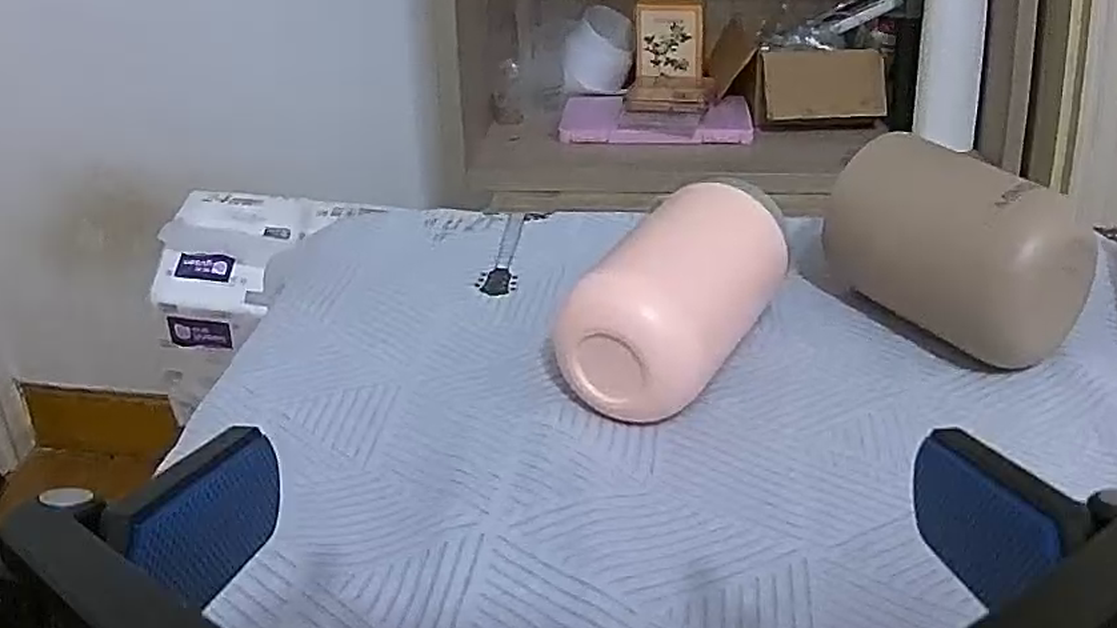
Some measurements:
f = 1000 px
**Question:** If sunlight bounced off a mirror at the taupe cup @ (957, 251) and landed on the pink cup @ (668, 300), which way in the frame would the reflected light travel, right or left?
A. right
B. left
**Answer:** B.

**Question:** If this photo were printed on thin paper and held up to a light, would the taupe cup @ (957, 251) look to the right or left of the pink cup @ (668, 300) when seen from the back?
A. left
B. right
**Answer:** A.

